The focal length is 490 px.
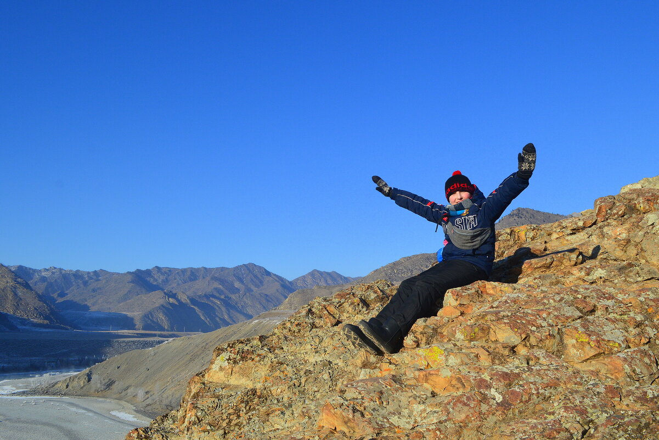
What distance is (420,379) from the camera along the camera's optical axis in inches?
171

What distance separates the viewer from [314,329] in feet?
21.7

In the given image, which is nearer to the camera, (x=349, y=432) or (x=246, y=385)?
(x=349, y=432)

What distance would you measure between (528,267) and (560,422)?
131 inches

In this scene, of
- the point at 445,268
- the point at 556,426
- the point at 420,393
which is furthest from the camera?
the point at 445,268

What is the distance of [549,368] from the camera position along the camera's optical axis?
4230mm

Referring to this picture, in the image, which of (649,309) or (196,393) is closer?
(649,309)

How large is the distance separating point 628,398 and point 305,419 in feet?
8.85

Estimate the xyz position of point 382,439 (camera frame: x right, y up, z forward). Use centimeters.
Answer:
(41, -167, 373)

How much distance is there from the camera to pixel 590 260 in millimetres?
6551

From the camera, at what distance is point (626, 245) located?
6625 mm

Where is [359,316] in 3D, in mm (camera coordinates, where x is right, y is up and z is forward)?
(419, -1334, 6785)

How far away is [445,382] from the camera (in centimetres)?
420

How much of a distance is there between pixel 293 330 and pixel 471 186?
3084 mm

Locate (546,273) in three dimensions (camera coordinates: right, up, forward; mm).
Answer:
(2864, -701, 6438)

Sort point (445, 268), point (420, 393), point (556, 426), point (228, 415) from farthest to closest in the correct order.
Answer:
point (445, 268), point (228, 415), point (420, 393), point (556, 426)

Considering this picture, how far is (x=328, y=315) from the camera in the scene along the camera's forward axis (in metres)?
6.91

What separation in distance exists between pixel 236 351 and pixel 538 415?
12.2 ft

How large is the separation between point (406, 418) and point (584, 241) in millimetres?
4783

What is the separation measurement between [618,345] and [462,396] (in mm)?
1676

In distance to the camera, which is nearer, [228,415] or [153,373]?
[228,415]

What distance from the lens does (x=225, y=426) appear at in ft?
16.5

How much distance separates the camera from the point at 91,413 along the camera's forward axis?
35906 millimetres
